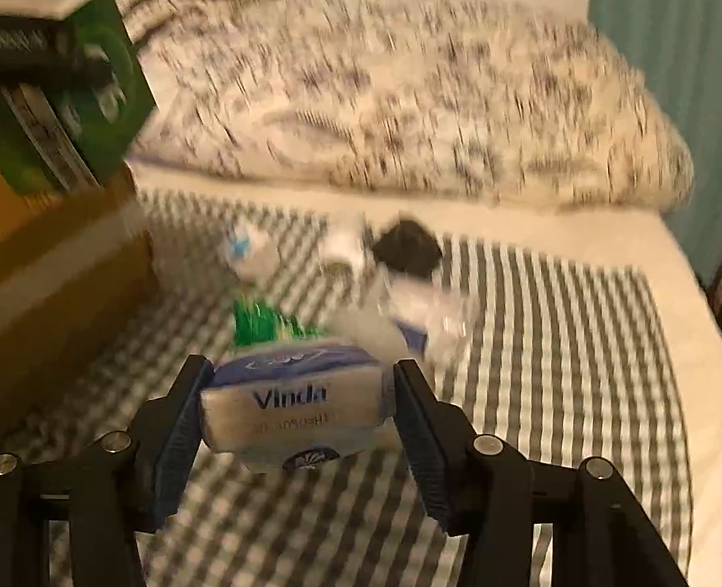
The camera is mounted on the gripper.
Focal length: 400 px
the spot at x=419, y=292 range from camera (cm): 32.0
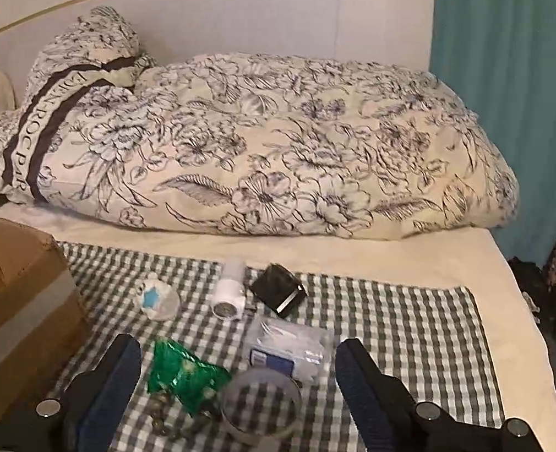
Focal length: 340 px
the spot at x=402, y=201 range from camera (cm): 56.5
